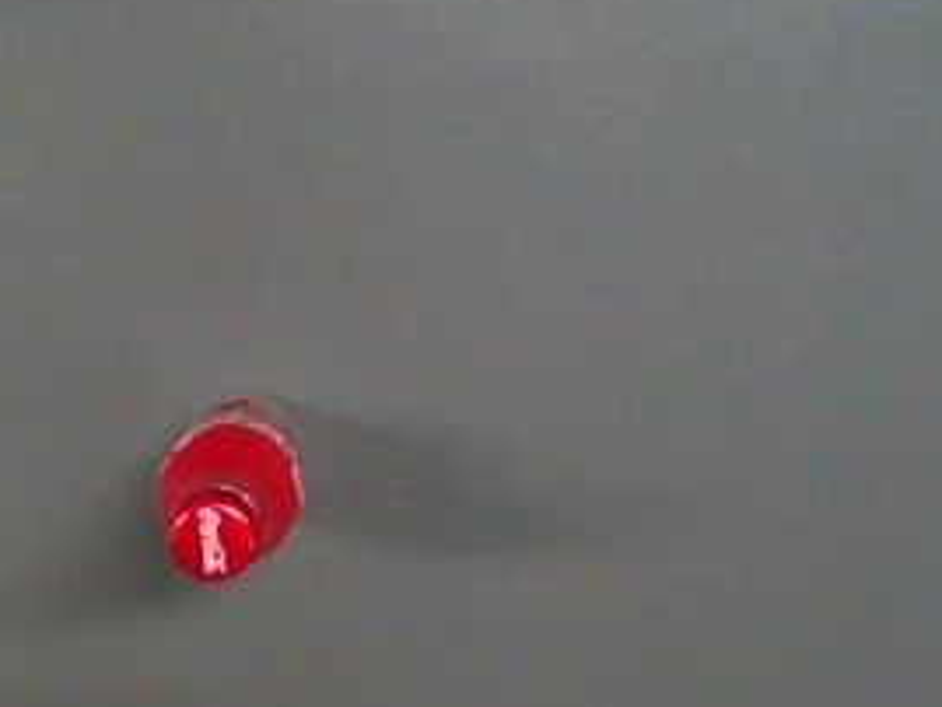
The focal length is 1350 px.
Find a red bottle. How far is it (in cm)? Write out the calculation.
Position in the image: (229, 481)
Opposite edges: (159, 491), (299, 491)
Apparent span = 299 − 159 = 140 px
Physical span ≈ 4.9 cm
Depth = focal length × physical span / apparent span = 1350 × 4.9 / 140 = 47.3 cm
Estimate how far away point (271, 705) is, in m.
0.622
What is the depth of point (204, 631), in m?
0.616
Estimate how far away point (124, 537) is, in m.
0.607
